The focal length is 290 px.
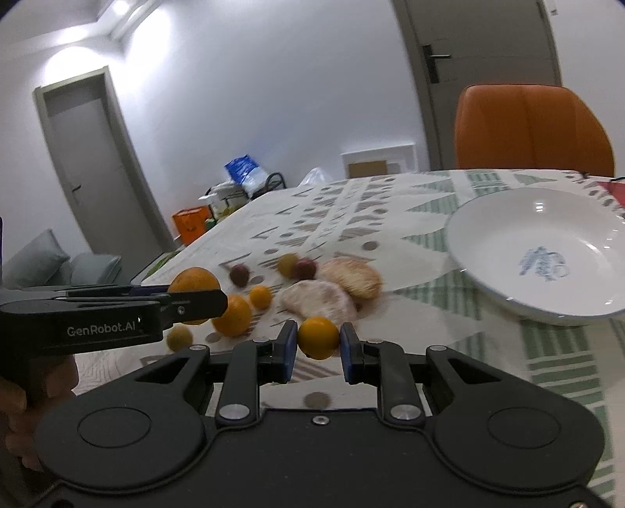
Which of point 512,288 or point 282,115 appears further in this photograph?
point 282,115

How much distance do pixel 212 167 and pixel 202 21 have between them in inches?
48.86

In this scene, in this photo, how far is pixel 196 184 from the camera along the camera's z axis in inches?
93.28

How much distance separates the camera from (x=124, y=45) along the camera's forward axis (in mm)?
1771

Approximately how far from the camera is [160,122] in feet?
7.047

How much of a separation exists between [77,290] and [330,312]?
0.651 feet

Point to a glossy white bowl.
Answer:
(484, 273)

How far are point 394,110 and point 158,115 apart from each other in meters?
2.044

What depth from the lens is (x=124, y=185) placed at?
2249mm

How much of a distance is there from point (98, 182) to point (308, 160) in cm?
192.7

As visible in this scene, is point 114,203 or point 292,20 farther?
point 114,203

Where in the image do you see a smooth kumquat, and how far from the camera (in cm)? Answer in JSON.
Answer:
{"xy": [318, 337], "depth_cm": 12.5}

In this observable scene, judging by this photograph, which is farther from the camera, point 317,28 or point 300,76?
point 300,76

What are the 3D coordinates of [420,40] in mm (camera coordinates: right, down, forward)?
(545, -1190, 1194)

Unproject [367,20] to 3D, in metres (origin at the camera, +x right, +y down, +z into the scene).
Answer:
(0.264, -1.344, 1.232)

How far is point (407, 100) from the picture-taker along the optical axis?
1.436 meters

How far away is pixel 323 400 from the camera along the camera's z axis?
17.8cm

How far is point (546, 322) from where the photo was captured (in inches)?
5.94

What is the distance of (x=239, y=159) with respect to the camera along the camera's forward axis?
1.943 meters
